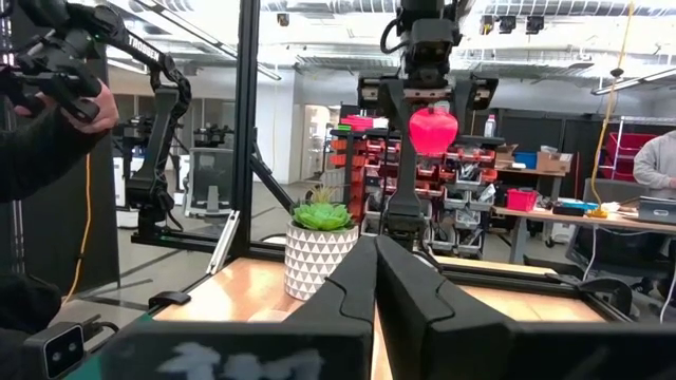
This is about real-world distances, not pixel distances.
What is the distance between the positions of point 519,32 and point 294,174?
134.70 inches

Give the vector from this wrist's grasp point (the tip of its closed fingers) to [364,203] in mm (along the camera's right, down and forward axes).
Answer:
(189, 65, 2639)

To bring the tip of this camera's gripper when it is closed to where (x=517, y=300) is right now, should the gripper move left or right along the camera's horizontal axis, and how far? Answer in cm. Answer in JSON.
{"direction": "right", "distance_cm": 32.6}

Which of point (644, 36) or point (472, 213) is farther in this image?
point (644, 36)

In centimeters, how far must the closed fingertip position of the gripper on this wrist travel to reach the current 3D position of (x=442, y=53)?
39.5

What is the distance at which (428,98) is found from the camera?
461 mm

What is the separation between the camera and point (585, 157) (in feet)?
12.626

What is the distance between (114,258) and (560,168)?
4.068 m

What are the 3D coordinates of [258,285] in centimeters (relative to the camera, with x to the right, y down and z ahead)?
(-15.2, 17.2, 63.6)

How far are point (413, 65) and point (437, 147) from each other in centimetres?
12.1

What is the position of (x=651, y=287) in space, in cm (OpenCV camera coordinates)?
(240.0, 73.2, 261.9)

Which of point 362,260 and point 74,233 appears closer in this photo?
point 362,260

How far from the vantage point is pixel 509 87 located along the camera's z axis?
14.882 feet

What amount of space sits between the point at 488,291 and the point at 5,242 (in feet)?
7.970

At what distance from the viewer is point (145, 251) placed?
3177 millimetres

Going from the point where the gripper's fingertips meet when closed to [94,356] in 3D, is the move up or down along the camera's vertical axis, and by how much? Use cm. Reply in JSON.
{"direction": "down", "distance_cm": 16.8}

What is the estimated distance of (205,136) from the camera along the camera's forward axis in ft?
13.162

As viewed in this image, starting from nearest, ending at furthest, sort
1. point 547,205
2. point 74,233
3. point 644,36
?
1. point 74,233
2. point 547,205
3. point 644,36

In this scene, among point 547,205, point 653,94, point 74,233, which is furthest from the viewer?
point 653,94

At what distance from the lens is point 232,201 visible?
2.518 feet

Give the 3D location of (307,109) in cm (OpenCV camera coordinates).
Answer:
(-46.9, -121.9, 499.9)

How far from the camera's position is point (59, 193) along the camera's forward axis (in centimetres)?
208.9

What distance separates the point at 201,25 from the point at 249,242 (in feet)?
14.941

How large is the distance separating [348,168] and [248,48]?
210.3cm

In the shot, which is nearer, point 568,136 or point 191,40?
point 568,136

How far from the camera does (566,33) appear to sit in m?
4.047

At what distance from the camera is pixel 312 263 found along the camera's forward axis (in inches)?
22.61
